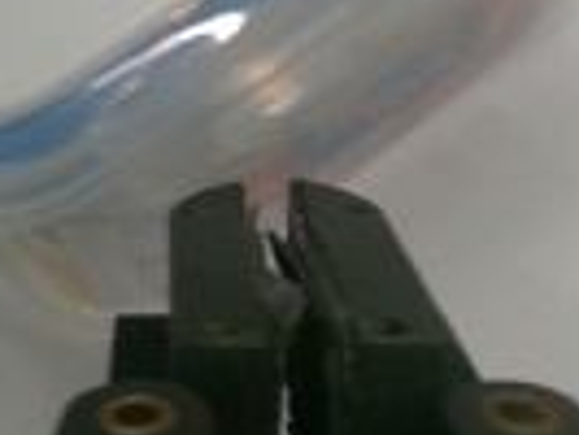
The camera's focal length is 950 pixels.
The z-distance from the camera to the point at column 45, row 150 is 96 millimeters.
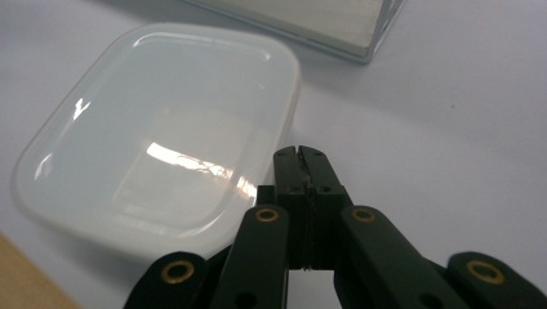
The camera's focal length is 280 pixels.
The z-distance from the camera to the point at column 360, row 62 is 227 millimeters.
